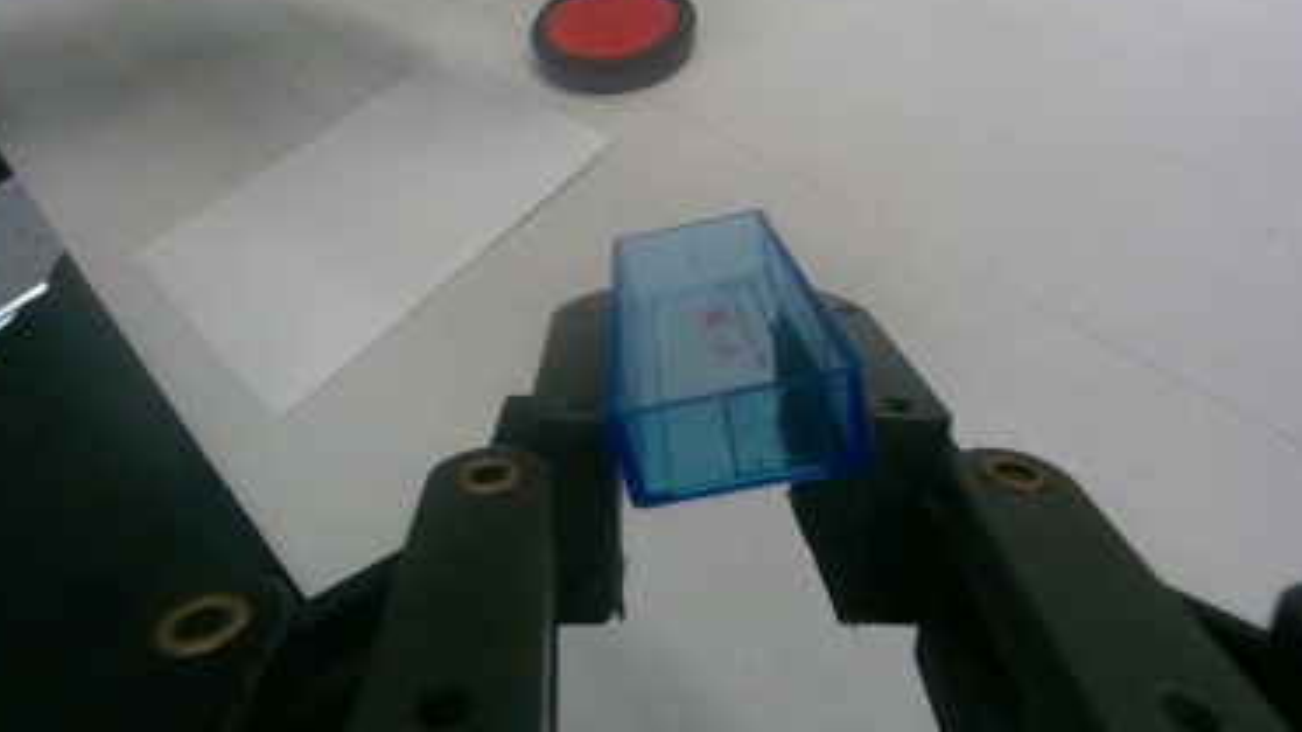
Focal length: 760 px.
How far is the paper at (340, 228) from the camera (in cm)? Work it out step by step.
True span ≈ 14.7 cm
Endpoints: (206, 339), (507, 93)
Span in the image = sqrt((507 - 206)^2 + (339 - 93)^2) = 389 px
Distance from the camera = focal length * true span / span in the image = 760 * 14.7 / 389 = 28.7 cm
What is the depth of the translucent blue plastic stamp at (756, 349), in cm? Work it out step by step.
True span ≈ 2.4 cm
Endpoints: (613, 373), (841, 336)
Span in the image = sqrt((841 - 613)^2 + (373 - 336)^2) = 231 px
Distance from the camera = focal length * true span / span in the image = 760 * 2.4 / 231 = 7.9 cm
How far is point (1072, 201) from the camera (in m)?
0.248
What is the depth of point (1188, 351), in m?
0.210
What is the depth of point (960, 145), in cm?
26.9
